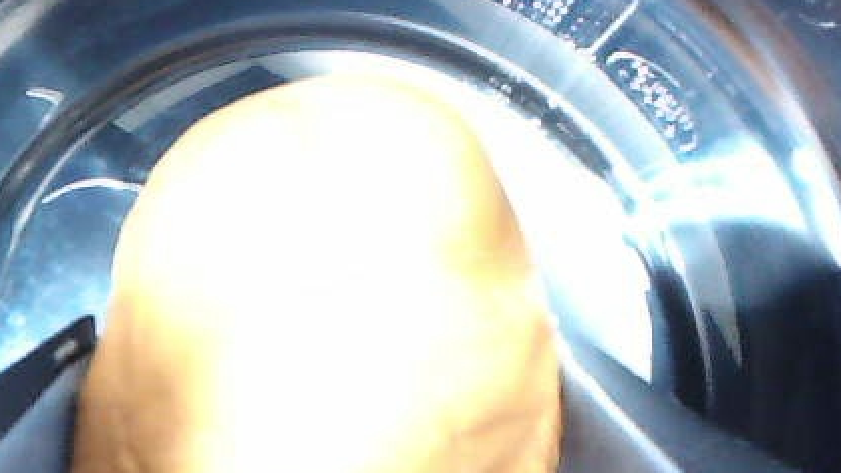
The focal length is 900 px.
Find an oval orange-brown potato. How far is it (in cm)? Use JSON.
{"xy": [316, 347], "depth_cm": 9.1}
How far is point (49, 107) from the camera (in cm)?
16.1
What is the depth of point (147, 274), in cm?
9.9
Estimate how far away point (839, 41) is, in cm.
11.9
